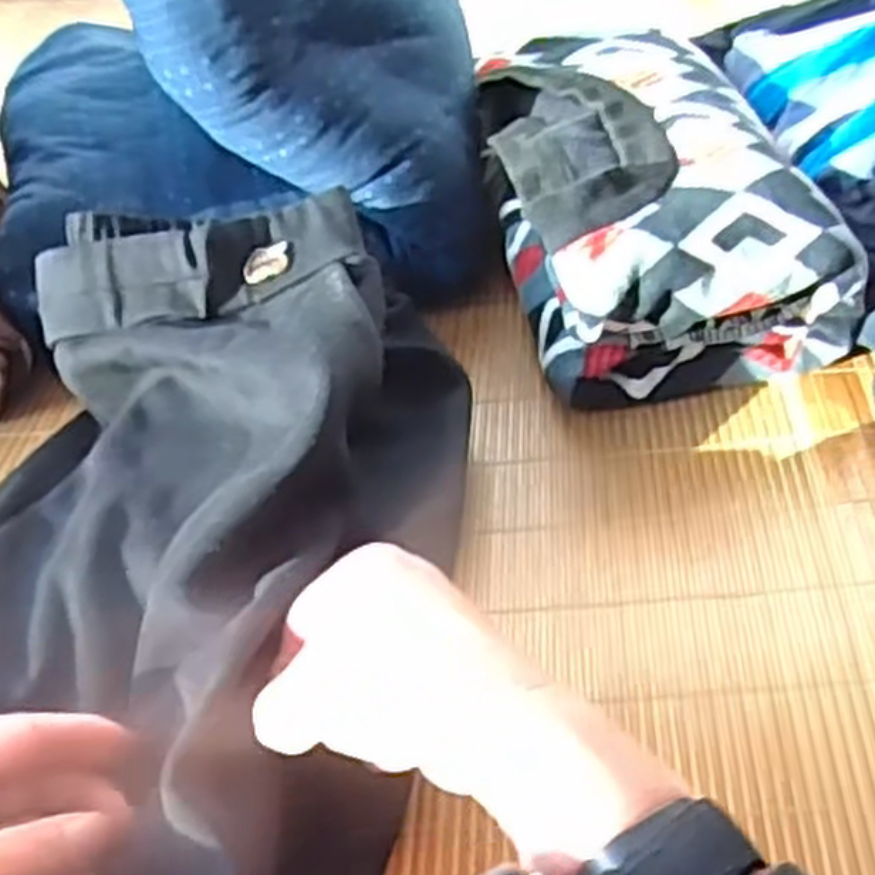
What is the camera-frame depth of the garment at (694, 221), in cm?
59.9
